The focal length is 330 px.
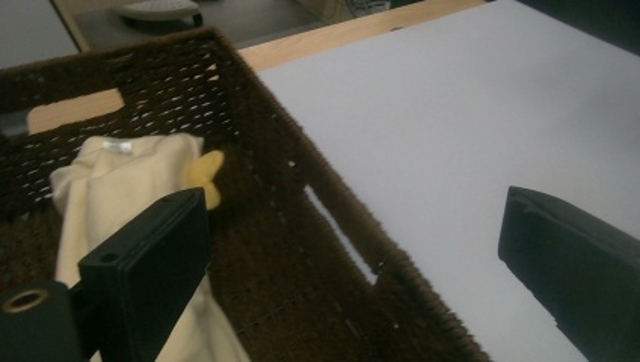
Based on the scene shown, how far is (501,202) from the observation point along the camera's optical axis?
0.31 meters

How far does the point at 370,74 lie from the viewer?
1.432 ft

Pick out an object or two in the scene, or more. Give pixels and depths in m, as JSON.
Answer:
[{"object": "small white tag", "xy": [118, 145], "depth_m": 0.259}]

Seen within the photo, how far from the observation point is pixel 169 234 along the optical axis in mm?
73

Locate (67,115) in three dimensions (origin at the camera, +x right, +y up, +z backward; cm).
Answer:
(-29.1, 7.5, -37.5)

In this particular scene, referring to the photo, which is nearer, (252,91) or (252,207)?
(252,91)

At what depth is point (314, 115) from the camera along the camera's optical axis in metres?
0.38

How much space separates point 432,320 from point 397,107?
11.99 inches

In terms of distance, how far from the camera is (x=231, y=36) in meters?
1.67

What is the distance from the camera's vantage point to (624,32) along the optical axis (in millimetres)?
579

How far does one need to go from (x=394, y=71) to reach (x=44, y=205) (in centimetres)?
41.3

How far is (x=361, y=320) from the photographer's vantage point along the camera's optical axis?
21.0cm

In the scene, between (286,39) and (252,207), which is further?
(286,39)

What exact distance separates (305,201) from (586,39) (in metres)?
0.60

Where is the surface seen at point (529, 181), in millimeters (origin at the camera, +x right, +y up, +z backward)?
(211, -1, -325)

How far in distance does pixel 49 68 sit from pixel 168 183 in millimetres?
113

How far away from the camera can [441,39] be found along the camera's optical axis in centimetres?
51.1

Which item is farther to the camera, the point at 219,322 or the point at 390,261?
the point at 219,322
